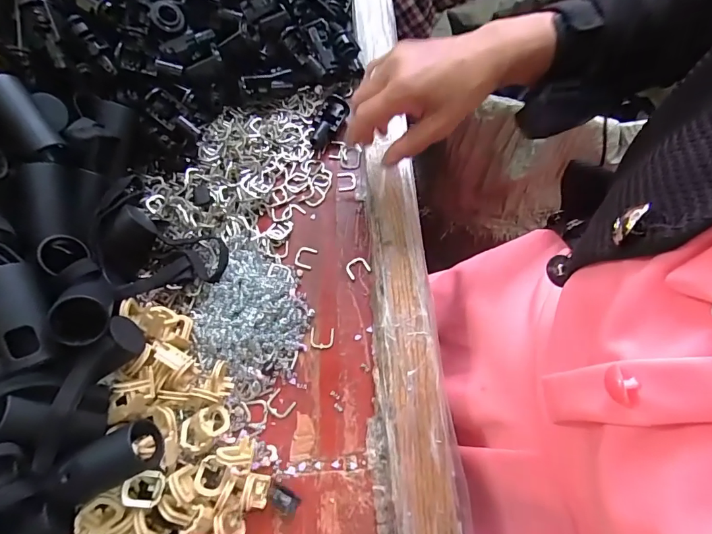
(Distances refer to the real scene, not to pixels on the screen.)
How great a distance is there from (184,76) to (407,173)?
22.2 centimetres

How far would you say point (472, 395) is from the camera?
0.33 metres

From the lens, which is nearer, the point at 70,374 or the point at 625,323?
the point at 625,323

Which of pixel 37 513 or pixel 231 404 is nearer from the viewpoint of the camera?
pixel 37 513

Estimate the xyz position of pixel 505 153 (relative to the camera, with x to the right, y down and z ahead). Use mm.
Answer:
(201, -152, 557)

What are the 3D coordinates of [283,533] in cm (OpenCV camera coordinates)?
(-5.0, 18.5, 28.9)

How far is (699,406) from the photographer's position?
0.15 meters

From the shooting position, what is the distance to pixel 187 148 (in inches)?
15.29

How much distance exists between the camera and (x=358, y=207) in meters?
0.39

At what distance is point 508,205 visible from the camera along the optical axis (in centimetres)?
60.2

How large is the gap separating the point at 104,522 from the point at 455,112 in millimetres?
365

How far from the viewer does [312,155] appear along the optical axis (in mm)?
408

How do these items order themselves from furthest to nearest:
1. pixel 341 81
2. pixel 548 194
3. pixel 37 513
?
1. pixel 548 194
2. pixel 341 81
3. pixel 37 513

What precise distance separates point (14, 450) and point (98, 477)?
0.161 ft

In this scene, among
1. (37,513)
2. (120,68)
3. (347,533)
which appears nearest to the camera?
(37,513)

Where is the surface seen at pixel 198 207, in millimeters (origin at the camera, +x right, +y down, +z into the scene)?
(-140, -52, 369)

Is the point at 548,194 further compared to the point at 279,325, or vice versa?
the point at 548,194

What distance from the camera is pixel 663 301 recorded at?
16.7cm

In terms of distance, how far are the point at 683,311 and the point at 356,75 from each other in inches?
14.17

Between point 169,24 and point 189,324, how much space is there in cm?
26.3

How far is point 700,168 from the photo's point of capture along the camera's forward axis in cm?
17.3

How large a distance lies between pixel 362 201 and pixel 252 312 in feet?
0.47

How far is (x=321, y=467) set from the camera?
30.6 centimetres
